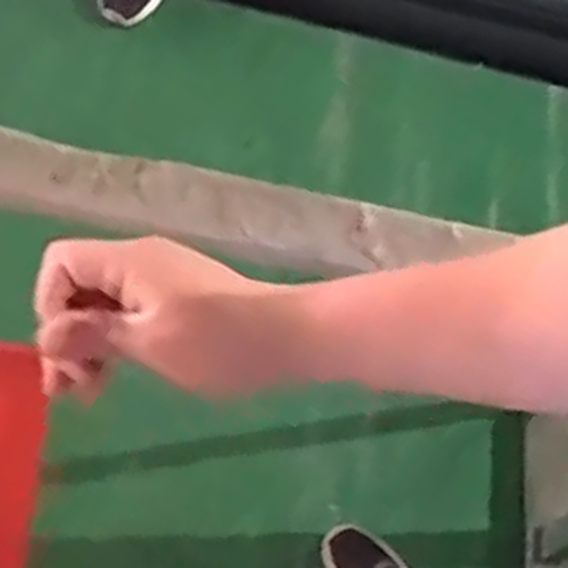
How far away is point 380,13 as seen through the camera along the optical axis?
2.785 ft

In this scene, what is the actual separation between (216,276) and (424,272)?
10.1 centimetres

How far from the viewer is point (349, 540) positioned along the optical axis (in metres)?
1.525

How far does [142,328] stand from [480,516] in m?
1.193

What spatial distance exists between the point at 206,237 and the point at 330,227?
0.318 feet

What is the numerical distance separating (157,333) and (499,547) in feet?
4.029

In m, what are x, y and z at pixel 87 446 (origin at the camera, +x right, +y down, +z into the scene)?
(-0.295, 0.245, 1.472)

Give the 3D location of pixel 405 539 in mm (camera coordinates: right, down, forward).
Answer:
(187, 399, 1561)

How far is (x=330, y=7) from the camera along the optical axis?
851 mm

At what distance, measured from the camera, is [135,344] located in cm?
46.5

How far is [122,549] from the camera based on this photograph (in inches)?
58.45

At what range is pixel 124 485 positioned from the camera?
1497 millimetres

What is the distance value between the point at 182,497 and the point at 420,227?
0.863m

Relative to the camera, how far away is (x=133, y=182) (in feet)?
2.552

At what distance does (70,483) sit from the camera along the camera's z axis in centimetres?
146.6

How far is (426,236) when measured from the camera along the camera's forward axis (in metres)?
0.786

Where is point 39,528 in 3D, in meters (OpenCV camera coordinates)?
(-0.364, 0.365, 1.447)
